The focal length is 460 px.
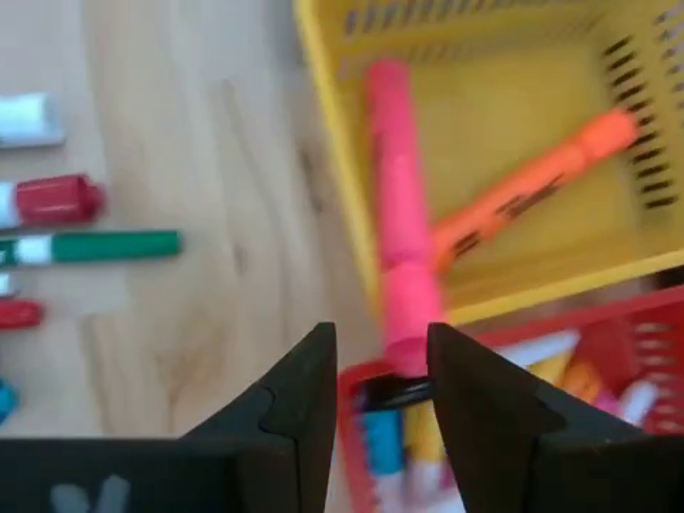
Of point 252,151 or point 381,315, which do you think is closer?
point 381,315

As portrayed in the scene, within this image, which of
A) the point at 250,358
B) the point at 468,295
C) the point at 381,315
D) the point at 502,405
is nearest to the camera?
the point at 502,405

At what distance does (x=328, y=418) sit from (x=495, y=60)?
181 mm

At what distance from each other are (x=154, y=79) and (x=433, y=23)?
0.115 m

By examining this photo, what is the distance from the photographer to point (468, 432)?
80 millimetres

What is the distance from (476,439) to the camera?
7.7 cm

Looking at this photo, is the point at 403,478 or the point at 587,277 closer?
the point at 587,277

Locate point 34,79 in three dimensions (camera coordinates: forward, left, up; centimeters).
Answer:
(18.5, 12.4, 7.2)

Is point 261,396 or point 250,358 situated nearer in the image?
point 261,396

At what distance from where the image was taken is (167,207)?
187 millimetres

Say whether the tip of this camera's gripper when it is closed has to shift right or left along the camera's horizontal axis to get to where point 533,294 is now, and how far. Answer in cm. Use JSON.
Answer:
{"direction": "right", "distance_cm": 5.0}

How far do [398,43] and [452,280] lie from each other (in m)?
0.097

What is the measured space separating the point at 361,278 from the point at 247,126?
0.262 ft

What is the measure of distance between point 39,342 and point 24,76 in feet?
0.351

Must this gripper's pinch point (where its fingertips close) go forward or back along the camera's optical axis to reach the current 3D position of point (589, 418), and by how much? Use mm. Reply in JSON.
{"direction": "back", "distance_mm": 47}

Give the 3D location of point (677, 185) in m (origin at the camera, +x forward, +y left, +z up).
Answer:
(0.191, -0.139, 0.029)

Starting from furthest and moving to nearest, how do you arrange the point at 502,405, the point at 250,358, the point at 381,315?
the point at 250,358 → the point at 381,315 → the point at 502,405

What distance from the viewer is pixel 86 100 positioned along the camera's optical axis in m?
0.187

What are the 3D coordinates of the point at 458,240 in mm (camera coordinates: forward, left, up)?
(179, -45, 6)

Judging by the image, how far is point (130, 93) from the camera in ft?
0.621

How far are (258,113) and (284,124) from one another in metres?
0.012

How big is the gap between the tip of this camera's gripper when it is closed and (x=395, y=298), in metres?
0.028

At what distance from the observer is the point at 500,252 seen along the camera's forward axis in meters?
0.199

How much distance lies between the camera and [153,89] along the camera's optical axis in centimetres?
19.1

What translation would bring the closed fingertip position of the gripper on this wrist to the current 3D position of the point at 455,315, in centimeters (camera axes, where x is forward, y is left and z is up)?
(3.0, -2.4, 0.1)

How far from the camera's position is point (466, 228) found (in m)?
0.180

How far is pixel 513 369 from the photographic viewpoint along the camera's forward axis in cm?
7.9
